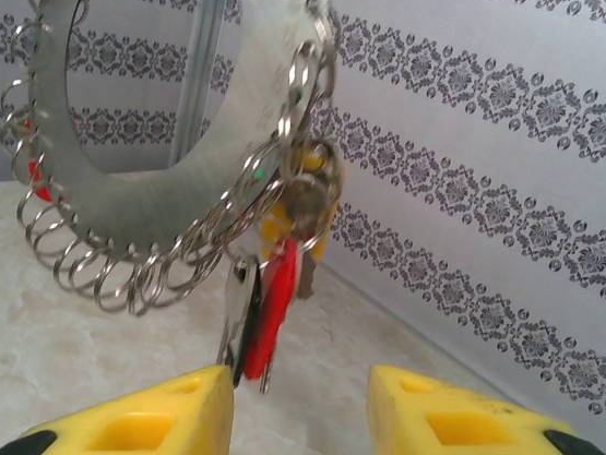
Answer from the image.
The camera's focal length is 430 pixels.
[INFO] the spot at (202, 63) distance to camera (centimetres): 86
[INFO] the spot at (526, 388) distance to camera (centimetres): 56
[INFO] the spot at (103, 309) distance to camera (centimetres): 43
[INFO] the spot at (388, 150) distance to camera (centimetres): 65
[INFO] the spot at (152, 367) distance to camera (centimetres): 43
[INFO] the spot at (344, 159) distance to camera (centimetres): 70
